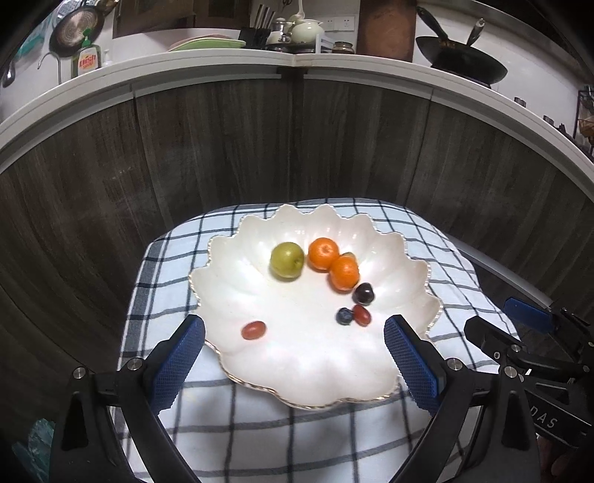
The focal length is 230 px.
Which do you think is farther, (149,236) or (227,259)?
(149,236)

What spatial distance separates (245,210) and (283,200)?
0.346 meters

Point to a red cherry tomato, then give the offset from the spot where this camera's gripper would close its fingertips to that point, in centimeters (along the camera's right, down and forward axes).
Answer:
(361, 315), offset (8.2, 4.0, 13.0)

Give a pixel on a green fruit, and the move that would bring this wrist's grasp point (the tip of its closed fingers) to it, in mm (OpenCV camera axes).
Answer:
(286, 260), offset (-9, -25, 165)

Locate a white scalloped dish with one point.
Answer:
[238, 282]

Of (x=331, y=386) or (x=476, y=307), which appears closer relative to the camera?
(x=331, y=386)

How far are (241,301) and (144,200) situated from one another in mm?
299

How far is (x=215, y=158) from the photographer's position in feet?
1.566

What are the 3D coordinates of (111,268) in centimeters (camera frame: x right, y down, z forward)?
(-37.6, 3.1, 36.2)

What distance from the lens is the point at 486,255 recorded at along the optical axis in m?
0.445

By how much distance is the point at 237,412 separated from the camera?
186mm

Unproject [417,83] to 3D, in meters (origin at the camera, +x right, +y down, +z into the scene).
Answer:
(0.273, -0.373, 0.344)

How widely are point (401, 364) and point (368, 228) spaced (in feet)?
0.875

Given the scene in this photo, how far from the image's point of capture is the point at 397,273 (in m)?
0.293

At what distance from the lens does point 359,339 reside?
0.820ft

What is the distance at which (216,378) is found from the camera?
0.701 ft

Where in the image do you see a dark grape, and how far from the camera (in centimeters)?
(363, 294), 27.8 centimeters

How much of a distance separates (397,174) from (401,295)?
36.6 cm

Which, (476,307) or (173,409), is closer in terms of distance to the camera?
(173,409)

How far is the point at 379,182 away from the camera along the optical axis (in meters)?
0.555

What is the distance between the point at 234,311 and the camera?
0.265m
